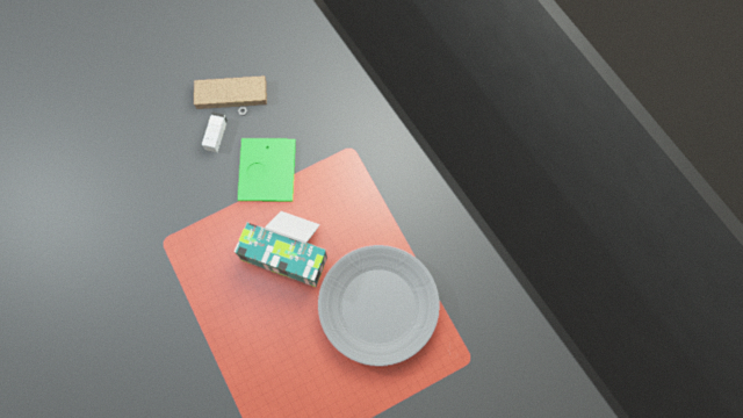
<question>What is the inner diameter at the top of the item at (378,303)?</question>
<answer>18.0 cm.</answer>
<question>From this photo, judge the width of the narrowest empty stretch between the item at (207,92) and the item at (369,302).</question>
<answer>29.8 cm.</answer>
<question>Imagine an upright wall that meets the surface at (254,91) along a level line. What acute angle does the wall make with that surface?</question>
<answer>90°.</answer>
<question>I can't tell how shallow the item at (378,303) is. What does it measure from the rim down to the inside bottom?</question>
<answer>1.9 cm.</answer>
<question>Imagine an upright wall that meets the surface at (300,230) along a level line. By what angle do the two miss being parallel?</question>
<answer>38°.</answer>
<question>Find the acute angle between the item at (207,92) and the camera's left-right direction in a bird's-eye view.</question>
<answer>4°.</answer>
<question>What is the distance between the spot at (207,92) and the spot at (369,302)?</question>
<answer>44.3 cm.</answer>
